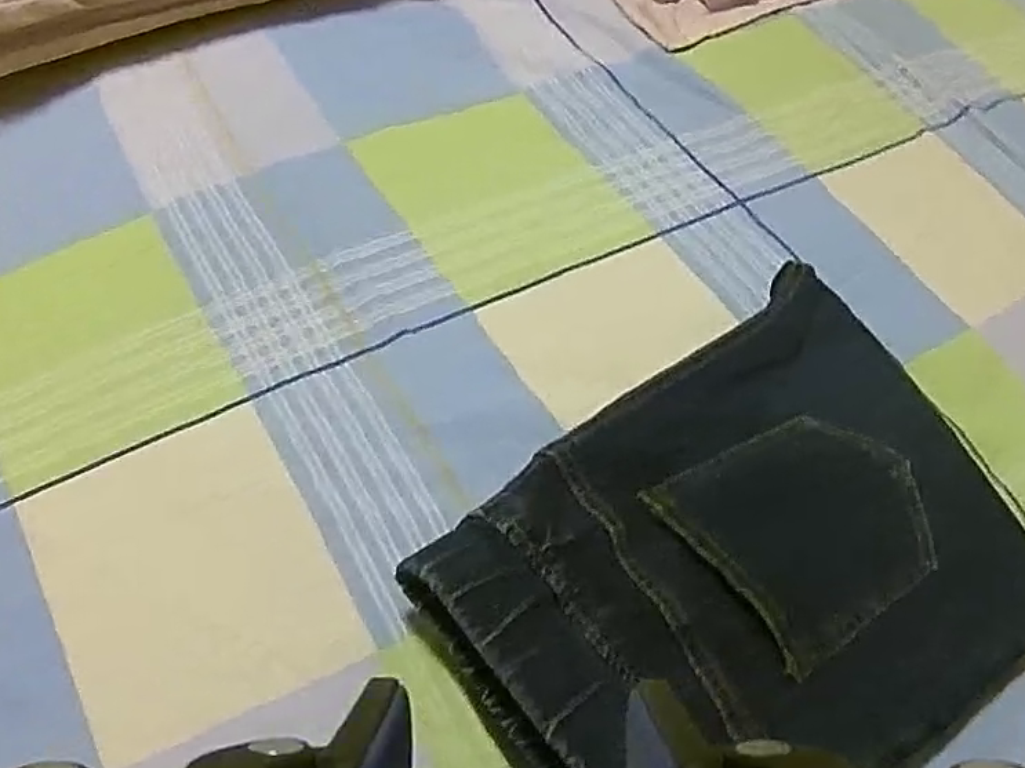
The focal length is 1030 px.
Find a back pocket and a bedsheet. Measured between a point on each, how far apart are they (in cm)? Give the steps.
Back pocket: at (813, 516), depth ≈ 50.0 cm
Bedsheet: at (54, 417), depth ≈ 53.4 cm
Gap in the image plane ≈ 40.8 cm
Depth gap = 53.4 − 50.0 = 3.4 cm
Total distance = √(gap in the image plane² + depth gap²) = √(40.8² + 3.4²) = 40.9 cm
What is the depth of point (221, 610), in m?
0.48
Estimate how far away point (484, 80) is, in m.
0.73
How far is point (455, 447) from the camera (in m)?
0.54
